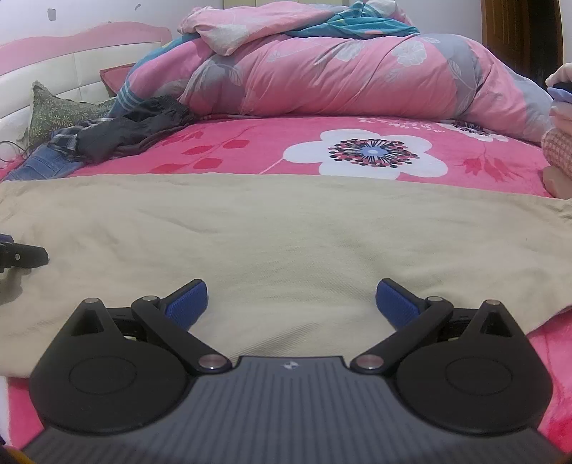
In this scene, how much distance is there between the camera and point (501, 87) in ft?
1.658

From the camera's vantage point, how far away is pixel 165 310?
0.282 ft

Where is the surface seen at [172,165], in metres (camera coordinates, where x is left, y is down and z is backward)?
(0.191, -0.094, -0.392)

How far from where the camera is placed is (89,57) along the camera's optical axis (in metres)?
0.860

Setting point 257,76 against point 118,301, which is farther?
point 257,76

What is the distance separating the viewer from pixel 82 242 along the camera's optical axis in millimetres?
180

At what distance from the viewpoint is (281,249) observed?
17.7 cm

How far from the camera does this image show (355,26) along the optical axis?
611 mm

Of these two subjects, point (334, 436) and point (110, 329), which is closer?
point (334, 436)

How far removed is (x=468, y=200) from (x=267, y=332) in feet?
0.775

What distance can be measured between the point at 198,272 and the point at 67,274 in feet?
0.378

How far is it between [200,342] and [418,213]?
20.2 cm

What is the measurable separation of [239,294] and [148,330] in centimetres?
7.8

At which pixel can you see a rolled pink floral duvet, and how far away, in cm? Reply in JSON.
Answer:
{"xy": [340, 74], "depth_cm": 53.7}

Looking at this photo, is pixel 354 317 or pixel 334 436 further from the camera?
pixel 354 317

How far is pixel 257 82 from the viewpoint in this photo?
562 millimetres

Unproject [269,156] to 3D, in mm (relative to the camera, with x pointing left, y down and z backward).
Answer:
(33, -101, -394)

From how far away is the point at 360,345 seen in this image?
11.2cm
